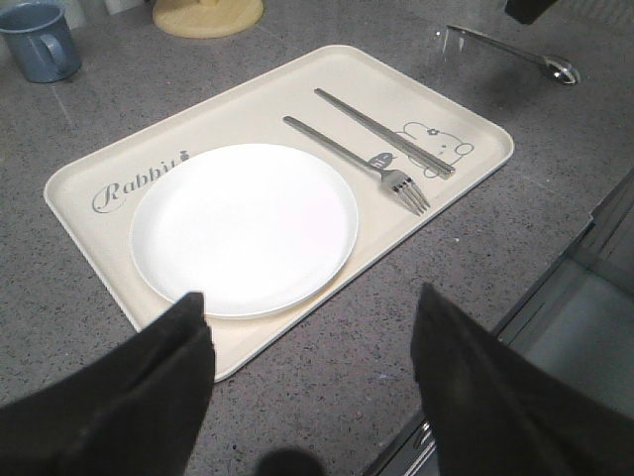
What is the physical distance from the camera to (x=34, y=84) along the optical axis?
1.863 feet

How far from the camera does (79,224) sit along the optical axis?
41.9 cm

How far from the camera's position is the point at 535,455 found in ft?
0.221

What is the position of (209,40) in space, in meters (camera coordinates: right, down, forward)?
(-0.139, -0.226, 0.629)

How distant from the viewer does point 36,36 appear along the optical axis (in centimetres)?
52.1

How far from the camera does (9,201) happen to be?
0.442m

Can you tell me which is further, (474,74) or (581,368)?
(581,368)

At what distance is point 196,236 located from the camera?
0.404 m

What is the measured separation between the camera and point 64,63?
55.2 centimetres

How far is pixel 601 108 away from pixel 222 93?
400 millimetres

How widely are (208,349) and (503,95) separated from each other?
508 mm

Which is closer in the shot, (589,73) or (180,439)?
(180,439)

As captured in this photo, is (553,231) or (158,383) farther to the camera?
(553,231)

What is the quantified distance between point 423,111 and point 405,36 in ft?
0.524

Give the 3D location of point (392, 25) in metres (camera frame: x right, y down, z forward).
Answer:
(0.098, -0.250, 0.641)

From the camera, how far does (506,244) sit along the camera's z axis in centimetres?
39.8

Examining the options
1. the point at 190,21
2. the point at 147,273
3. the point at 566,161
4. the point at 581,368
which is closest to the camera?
the point at 147,273

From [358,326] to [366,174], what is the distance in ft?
0.521

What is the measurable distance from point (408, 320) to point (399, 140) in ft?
0.655

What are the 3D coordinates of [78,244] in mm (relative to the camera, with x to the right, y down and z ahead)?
(-190, 23, 389)

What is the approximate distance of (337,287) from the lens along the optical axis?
36.3 centimetres

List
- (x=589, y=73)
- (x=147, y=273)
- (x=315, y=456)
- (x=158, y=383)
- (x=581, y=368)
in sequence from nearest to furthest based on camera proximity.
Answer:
(x=158, y=383), (x=315, y=456), (x=147, y=273), (x=589, y=73), (x=581, y=368)

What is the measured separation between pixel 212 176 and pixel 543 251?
0.952ft
